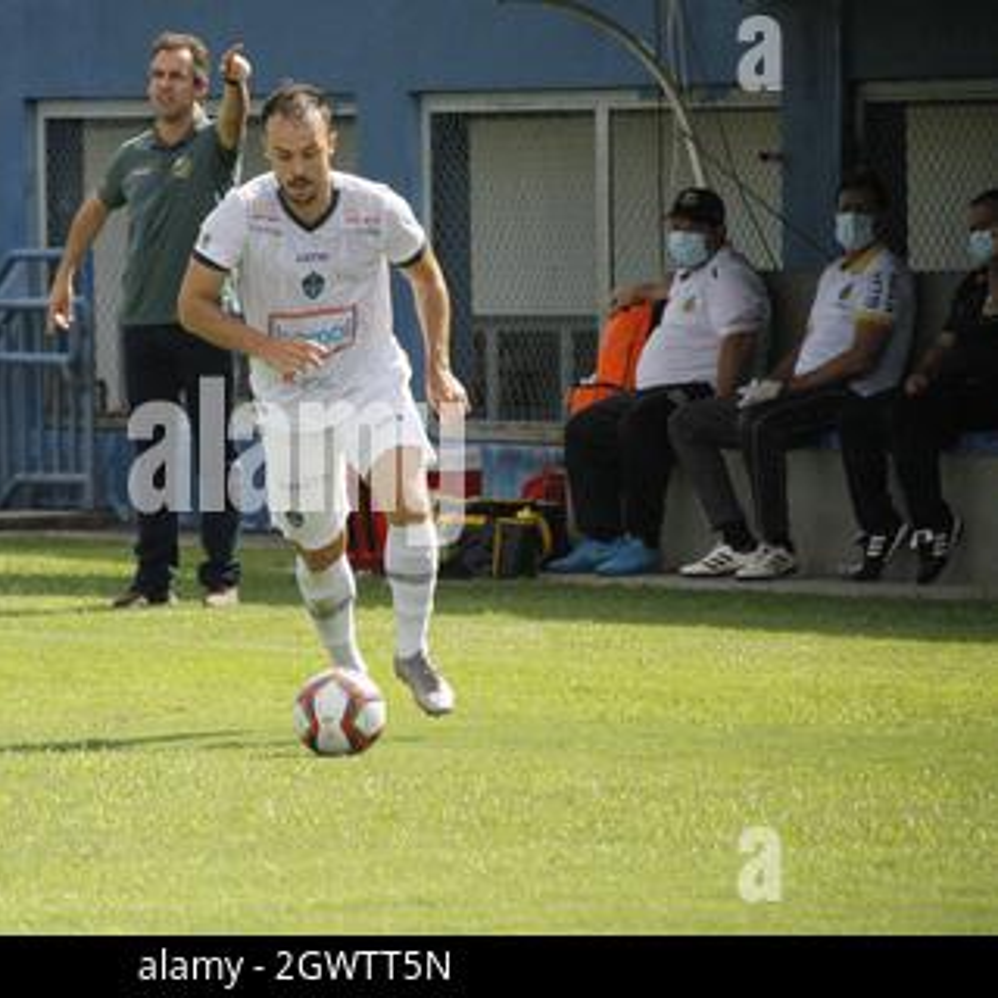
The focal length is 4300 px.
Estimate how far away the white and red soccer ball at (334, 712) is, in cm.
1299.2
